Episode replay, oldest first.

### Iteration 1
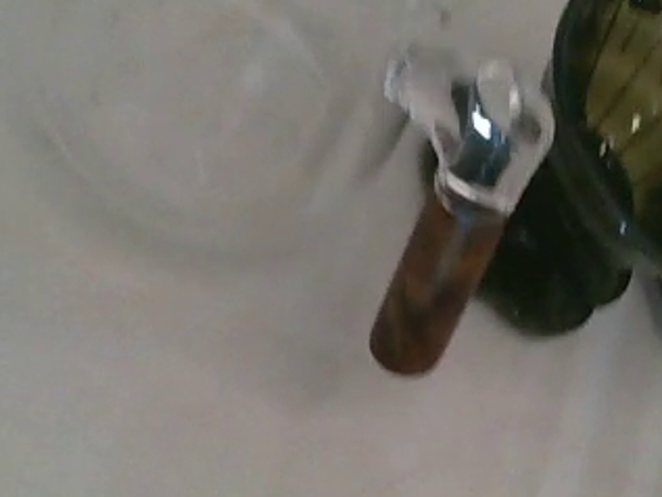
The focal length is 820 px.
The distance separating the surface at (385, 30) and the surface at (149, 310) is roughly 0.145 m.

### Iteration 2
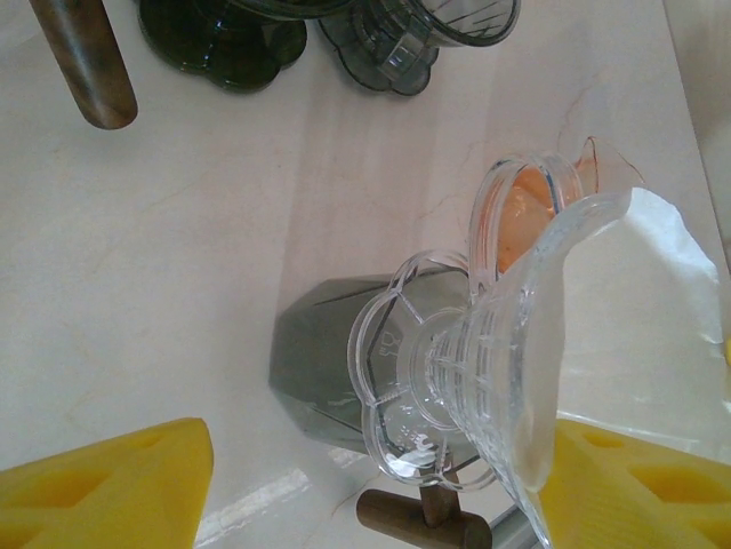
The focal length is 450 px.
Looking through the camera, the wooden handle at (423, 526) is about 0.201 m away.
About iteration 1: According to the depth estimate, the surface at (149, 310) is 0.238 m from the camera.
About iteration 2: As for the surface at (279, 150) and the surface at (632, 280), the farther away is the surface at (279, 150).
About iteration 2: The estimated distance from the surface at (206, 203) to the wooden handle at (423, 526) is 0.189 m.
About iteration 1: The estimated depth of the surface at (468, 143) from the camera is 0.183 m.
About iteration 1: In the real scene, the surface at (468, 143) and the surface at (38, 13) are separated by 0.144 m, point to point.
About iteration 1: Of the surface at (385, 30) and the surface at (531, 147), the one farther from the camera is the surface at (385, 30).
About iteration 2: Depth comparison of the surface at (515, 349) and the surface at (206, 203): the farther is the surface at (206, 203).
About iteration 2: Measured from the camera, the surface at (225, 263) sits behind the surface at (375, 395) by 0.074 m.
